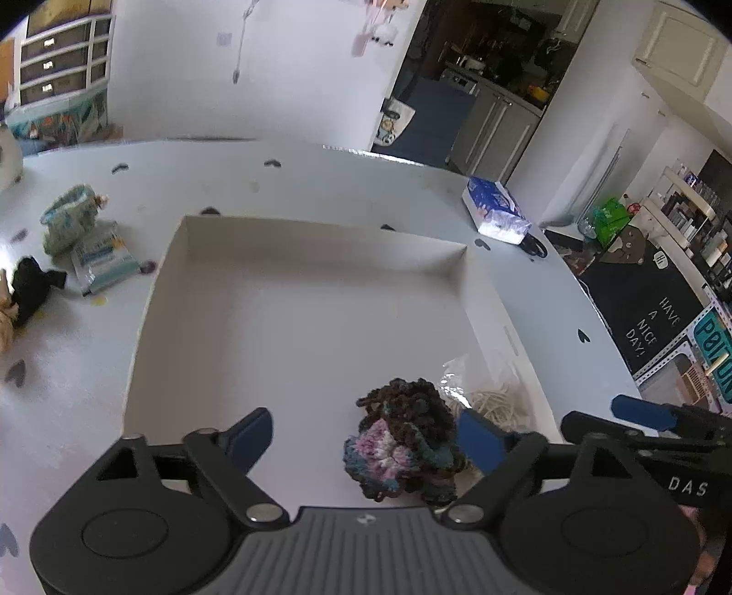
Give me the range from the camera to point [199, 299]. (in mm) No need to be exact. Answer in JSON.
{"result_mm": 289}
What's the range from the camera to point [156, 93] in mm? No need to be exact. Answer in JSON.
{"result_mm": 880}
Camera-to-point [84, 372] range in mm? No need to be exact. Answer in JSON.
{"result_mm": 211}
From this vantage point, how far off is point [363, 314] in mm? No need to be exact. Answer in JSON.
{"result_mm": 331}
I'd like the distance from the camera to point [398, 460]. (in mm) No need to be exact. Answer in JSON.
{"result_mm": 213}
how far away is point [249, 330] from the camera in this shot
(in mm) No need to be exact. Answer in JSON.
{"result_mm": 285}
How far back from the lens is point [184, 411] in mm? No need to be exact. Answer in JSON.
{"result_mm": 224}
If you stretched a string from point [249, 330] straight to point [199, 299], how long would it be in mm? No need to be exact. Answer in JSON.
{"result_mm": 60}
